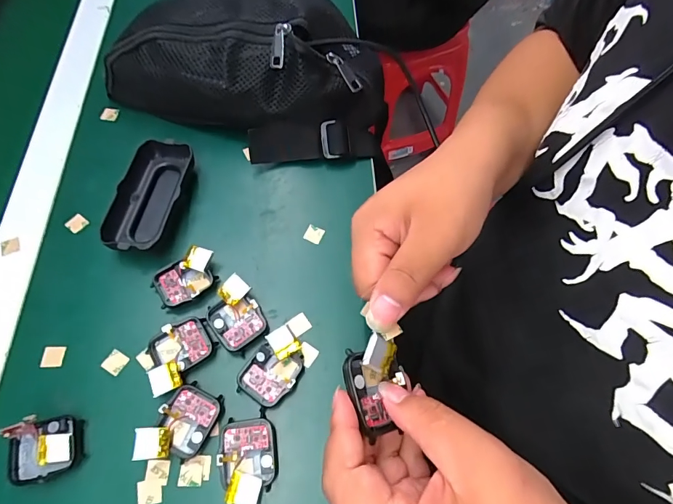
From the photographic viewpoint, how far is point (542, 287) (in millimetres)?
285

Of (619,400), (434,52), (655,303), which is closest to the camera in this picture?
(655,303)

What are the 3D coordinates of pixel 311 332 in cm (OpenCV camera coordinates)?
(-2.0, 6.5, 32.9)

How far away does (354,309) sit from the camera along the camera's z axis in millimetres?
336

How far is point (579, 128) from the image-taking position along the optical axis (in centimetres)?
25.5

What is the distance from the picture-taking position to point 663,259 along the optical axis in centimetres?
19.9

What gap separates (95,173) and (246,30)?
0.194 meters

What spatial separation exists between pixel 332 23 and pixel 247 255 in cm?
23.2

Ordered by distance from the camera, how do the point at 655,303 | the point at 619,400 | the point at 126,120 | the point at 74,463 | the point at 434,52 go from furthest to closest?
1. the point at 434,52
2. the point at 126,120
3. the point at 74,463
4. the point at 619,400
5. the point at 655,303

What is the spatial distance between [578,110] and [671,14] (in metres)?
0.063

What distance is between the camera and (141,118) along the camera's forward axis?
1.413 feet

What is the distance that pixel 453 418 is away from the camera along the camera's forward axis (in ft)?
0.647

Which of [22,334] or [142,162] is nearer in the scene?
[22,334]

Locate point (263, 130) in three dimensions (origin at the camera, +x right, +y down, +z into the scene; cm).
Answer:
(-6.9, -11.5, 38.5)

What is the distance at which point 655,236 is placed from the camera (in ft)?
0.669

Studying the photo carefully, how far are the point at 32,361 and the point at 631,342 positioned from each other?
0.404 meters

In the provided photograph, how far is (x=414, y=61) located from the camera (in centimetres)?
99.6

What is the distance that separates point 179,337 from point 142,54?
0.260m

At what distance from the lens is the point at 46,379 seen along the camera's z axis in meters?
0.309

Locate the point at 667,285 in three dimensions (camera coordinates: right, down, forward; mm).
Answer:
(160, 16, 198)

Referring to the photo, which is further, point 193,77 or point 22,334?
point 193,77

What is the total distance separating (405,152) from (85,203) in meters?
0.975

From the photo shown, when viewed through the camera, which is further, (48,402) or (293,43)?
(293,43)
